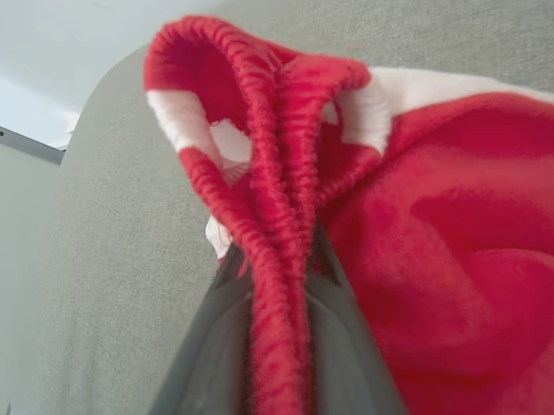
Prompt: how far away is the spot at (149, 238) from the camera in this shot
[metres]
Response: It's 0.304 m away.

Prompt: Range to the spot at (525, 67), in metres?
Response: 0.172 m.

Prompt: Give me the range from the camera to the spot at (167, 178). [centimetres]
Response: I'd say 31.6 cm.

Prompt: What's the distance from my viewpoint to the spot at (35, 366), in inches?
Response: About 14.6 in.

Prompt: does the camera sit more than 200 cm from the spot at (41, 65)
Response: no

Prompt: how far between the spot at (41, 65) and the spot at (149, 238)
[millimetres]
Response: About 877 mm, straight-line.

